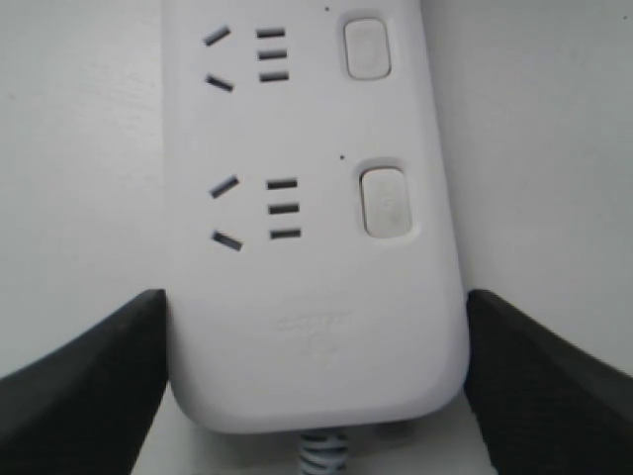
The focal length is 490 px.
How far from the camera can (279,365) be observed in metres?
0.11

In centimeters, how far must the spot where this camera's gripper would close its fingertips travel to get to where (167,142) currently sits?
6.3

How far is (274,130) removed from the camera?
11.7 centimetres

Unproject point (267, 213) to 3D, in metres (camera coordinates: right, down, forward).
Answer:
(-0.011, -0.001, 0.114)

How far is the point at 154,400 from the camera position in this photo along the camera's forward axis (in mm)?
111

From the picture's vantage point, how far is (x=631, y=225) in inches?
5.63

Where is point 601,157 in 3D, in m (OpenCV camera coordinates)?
(0.086, -0.017, 0.147)

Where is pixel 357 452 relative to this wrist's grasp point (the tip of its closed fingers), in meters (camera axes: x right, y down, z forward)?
(0.010, 0.032, 0.013)

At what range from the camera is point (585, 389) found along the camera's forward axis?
0.245 feet

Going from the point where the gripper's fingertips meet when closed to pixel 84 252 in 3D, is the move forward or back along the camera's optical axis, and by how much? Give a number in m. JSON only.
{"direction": "forward", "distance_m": 0.027}

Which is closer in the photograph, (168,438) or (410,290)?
(410,290)

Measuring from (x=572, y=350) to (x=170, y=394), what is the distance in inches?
4.04

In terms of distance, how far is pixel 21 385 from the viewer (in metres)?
0.07

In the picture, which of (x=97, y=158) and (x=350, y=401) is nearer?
(x=350, y=401)

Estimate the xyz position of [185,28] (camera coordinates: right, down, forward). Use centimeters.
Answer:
(-3.2, -4.7, 12.3)

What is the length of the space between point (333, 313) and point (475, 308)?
1.29 inches

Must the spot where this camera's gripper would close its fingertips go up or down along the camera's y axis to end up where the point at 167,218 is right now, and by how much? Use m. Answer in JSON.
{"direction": "up", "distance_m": 0.031}

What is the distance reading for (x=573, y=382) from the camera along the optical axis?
7.7 cm

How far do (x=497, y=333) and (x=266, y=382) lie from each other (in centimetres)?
5.0

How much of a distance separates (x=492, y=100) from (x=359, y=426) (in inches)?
4.10

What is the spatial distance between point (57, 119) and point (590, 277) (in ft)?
0.55

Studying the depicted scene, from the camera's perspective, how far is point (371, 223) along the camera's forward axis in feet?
0.37

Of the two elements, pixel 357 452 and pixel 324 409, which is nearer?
pixel 324 409

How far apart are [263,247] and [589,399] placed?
0.225 feet

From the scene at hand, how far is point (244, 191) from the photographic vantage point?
11.5cm
